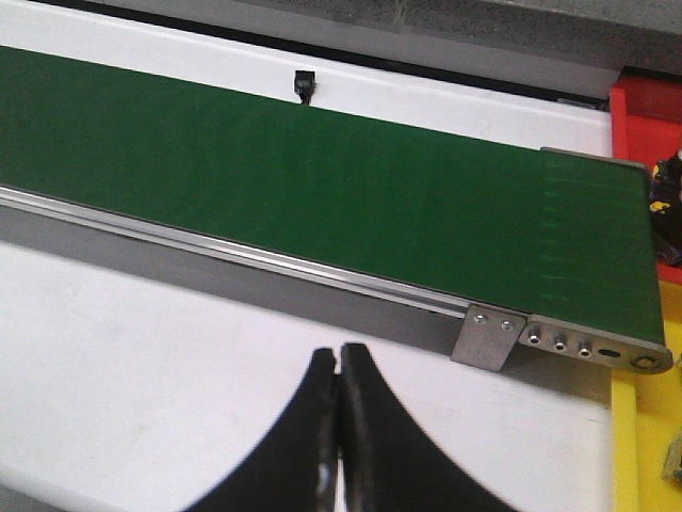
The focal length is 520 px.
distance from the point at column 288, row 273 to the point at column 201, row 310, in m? 0.090 metres
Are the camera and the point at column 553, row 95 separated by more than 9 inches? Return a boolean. True
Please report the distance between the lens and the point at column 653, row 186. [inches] 16.8 inches
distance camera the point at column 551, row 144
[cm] 50.7 centimetres
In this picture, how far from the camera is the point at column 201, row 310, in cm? 38.5 centimetres
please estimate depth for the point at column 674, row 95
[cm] 50.5 centimetres
